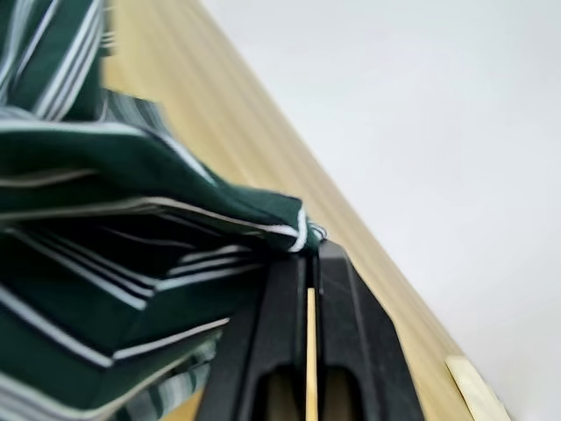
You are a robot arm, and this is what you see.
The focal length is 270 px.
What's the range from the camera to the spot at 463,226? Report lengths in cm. 55.8
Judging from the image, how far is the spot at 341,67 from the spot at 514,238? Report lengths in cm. 50.5
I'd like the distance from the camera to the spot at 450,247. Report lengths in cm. 57.2
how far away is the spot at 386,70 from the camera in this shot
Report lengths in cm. 56.8
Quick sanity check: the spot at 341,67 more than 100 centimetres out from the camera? no
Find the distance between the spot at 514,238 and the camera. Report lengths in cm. 52.7
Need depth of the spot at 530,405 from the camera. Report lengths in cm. 53.7
